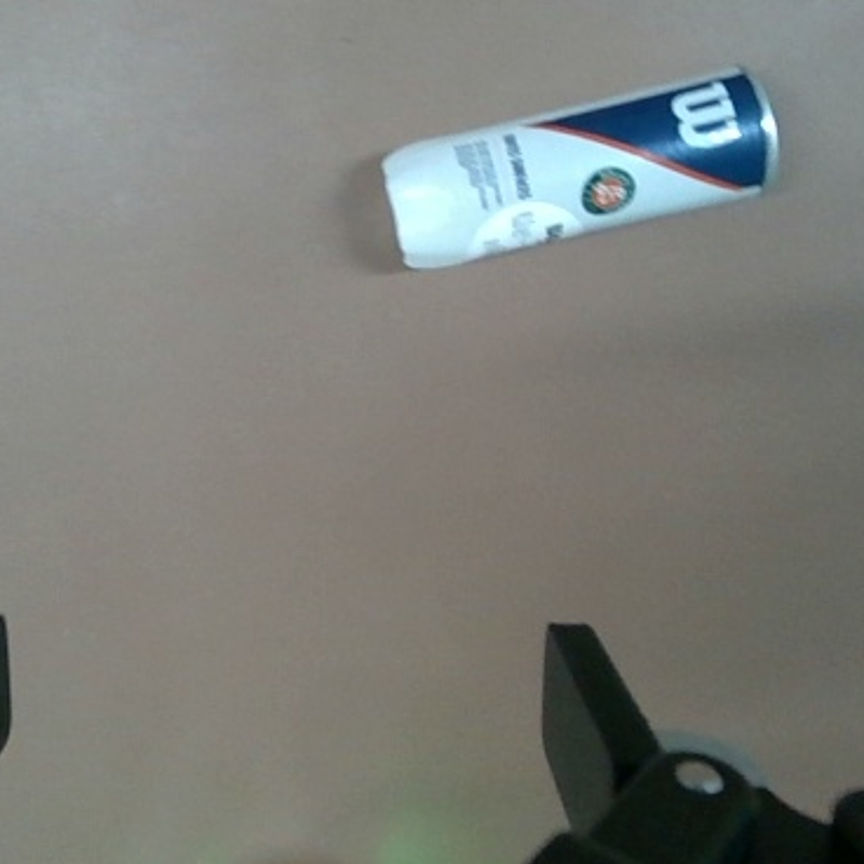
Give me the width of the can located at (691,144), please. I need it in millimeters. ~70 mm.
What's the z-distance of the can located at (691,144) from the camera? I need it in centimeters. ~49.6 cm.
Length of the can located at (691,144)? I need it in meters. ~0.213 m.
